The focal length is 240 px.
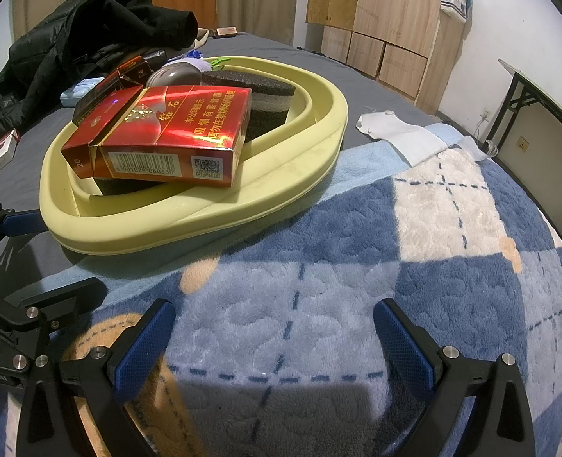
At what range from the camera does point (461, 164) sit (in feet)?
0.557

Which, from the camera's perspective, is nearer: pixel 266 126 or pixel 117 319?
pixel 117 319

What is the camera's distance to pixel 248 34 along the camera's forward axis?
20.51 inches

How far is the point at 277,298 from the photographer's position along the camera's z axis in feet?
0.351

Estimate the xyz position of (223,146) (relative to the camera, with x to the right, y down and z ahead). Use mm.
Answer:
(-21, -31, 86)

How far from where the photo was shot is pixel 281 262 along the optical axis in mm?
117

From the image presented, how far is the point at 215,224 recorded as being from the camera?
0.105 m

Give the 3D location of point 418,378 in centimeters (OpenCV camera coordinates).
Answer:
(4.9, 5.2, 6.4)

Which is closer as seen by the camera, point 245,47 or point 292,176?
point 292,176

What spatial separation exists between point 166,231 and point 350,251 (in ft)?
0.291

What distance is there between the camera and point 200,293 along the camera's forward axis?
10.8 centimetres

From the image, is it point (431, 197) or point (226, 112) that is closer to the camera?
point (226, 112)

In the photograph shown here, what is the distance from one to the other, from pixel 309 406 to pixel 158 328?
69 millimetres

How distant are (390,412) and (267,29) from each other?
2.295 m

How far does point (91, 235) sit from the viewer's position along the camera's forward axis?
8.8 centimetres

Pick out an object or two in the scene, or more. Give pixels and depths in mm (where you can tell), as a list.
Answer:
- small pack [2,152]
- white cloth [401,133]: 188 mm
- blue checked blanket [409,239]: 126 mm
- red carton [170,133]: 87 mm

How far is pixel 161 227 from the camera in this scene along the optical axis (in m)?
0.095

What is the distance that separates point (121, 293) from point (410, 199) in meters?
0.180
